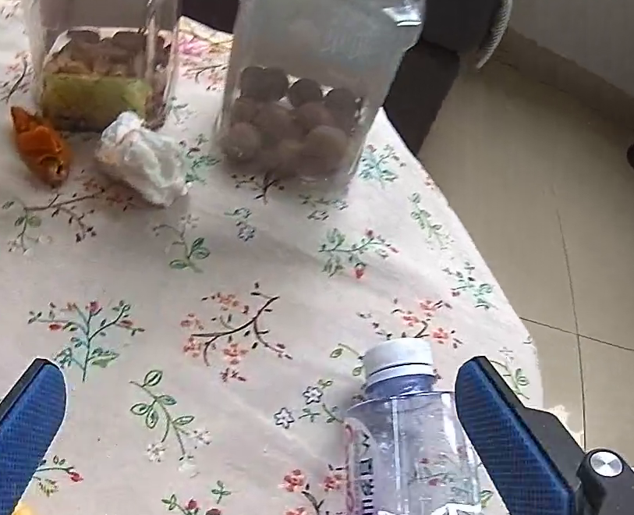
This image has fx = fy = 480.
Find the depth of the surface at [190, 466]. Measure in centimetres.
Approximately 19.4 centimetres.
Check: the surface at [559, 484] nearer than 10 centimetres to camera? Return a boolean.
True
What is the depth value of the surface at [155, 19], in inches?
Its depth is about 9.3 inches.
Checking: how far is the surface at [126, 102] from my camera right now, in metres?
Maybe 0.270 metres.
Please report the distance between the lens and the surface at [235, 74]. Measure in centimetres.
I'd estimate 25.0 centimetres.
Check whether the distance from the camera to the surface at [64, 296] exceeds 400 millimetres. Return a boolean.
False
